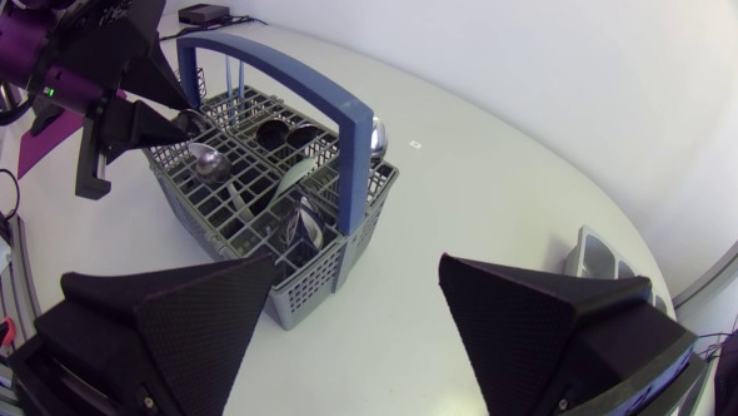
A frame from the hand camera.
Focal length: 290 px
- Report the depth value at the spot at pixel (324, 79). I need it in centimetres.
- Roughly 14.3 cm from the viewpoint.
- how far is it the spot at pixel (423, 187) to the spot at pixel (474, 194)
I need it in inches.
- ~3.4 in
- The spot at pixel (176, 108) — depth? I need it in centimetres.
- About 20.2 cm.
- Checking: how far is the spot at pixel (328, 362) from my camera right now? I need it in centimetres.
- Depth: 24.1 cm.
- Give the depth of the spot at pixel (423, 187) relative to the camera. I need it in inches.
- Looks like 16.2 in.
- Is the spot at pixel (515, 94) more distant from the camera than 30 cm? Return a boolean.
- true
